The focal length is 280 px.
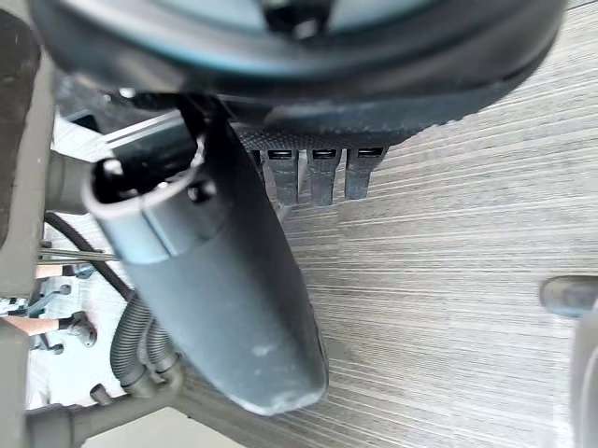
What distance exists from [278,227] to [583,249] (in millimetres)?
616

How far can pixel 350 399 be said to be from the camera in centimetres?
67.6

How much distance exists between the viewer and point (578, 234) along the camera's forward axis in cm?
46.5

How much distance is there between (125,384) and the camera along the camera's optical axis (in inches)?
20.16

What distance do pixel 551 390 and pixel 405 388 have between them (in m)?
0.257

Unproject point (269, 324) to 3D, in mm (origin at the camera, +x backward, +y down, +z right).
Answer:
(-64, 22, -7)

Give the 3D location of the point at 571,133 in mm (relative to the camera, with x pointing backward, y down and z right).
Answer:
(-477, -161, 464)

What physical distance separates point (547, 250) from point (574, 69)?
322 mm

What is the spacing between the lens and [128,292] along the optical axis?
2.097ft

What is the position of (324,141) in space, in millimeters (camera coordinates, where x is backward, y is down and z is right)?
(-85, -26, 7)

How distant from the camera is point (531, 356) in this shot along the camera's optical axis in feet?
1.623

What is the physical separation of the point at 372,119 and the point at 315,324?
5.8 cm

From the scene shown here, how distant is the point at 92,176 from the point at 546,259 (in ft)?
2.104

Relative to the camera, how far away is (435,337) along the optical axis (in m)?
0.583

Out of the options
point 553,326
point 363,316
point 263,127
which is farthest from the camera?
point 363,316

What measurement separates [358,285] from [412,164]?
306 mm

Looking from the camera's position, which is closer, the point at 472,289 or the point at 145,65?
the point at 145,65

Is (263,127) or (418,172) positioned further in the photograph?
(418,172)

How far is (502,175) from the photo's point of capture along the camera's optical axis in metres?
0.531

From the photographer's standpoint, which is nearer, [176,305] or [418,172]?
[176,305]

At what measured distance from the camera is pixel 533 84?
513 mm

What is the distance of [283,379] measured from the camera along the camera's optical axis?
0.072 meters

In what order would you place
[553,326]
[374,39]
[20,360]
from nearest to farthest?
[374,39] < [20,360] < [553,326]
